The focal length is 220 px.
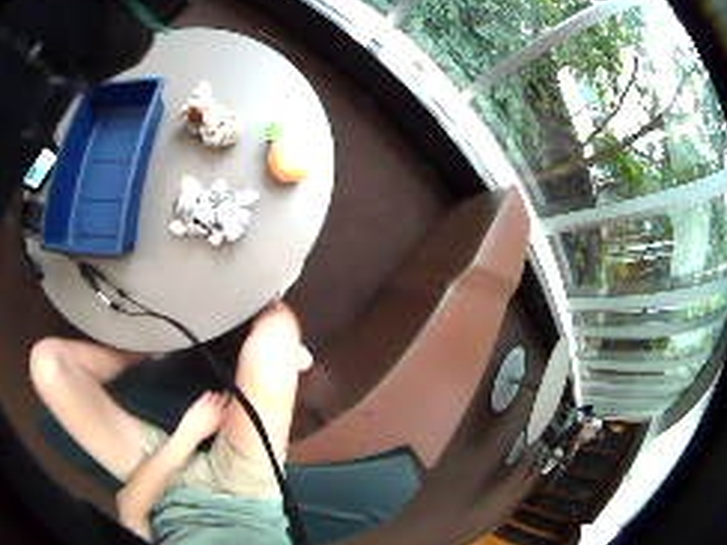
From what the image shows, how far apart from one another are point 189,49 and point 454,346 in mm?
1306

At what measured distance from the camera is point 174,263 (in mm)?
369

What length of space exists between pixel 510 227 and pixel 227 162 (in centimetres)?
115.9

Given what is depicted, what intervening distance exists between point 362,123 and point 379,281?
0.941 metres

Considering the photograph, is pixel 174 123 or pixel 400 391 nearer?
pixel 174 123

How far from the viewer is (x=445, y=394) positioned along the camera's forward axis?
0.775 metres

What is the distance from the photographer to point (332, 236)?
109.8 cm

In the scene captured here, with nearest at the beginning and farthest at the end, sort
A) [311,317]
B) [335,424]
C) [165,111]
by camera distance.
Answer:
[165,111] → [335,424] → [311,317]

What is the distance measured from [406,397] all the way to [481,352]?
0.397 meters

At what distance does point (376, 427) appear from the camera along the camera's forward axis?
0.636 meters

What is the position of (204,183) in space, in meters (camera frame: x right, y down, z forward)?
(-0.348, -0.184, 0.389)

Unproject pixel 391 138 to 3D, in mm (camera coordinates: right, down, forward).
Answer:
(196, -826, 1243)

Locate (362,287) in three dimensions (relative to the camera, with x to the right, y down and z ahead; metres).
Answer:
(-0.006, 0.078, 1.160)

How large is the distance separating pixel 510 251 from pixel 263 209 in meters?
1.039

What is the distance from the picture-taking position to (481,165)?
112.5 cm

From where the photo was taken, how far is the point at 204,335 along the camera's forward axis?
0.398 metres

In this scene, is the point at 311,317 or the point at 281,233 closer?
the point at 281,233

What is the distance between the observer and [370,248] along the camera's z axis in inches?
46.43

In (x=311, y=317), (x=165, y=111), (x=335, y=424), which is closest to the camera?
(x=165, y=111)

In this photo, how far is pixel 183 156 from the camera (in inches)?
14.19

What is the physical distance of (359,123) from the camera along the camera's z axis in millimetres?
1155

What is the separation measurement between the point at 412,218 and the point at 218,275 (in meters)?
1.112

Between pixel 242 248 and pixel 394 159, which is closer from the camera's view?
pixel 242 248
